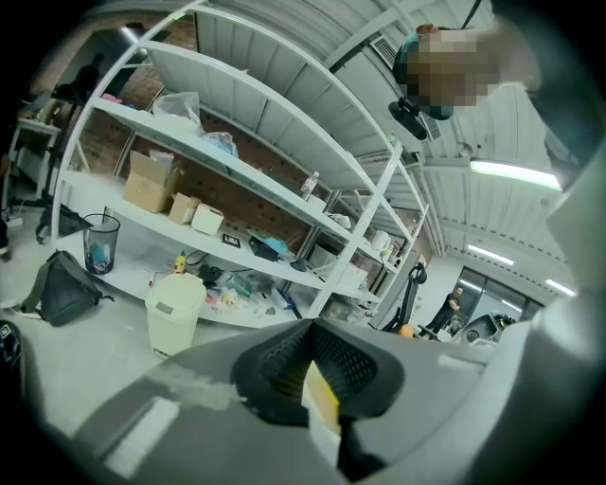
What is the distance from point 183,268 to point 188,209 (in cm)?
38.2

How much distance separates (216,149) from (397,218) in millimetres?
1461

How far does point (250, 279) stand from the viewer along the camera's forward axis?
3.628ft

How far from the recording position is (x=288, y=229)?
1456 mm

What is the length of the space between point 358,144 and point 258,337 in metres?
1.551

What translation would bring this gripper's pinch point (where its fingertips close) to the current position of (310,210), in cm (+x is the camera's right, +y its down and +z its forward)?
(1.0, -25.3, 69.3)

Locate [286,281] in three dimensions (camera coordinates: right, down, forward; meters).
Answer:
(-0.225, 0.398, 1.526)

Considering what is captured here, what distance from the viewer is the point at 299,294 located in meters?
1.620

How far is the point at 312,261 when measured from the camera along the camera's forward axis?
5.148 ft

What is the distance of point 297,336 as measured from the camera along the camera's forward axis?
8.9 centimetres

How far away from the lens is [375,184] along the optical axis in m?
1.612

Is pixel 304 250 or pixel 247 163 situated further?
pixel 304 250

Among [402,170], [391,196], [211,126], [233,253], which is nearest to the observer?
[233,253]

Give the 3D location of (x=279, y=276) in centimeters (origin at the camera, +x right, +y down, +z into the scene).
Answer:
(-16.5, 18.6, 84.4)

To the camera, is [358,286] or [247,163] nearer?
[247,163]

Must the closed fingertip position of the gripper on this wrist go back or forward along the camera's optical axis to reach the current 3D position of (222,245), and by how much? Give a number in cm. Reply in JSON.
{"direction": "forward", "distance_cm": 58.8}

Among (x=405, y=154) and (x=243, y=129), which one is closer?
(x=243, y=129)

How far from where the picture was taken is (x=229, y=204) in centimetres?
113.4

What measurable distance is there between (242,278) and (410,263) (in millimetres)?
2439

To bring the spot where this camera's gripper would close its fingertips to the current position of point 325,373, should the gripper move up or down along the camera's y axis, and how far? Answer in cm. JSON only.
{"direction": "down", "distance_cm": 4.3}

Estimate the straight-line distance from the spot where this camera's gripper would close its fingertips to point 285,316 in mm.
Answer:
1123

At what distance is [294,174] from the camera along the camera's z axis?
131.6 cm

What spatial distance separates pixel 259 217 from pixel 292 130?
78.7 centimetres

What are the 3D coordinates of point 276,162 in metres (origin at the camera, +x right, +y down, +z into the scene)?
(-0.288, -0.773, 1.204)

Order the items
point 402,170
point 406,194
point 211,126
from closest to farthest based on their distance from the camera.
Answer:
point 211,126
point 402,170
point 406,194

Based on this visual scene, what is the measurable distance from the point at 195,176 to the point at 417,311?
17.182ft

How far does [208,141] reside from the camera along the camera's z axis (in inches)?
19.50
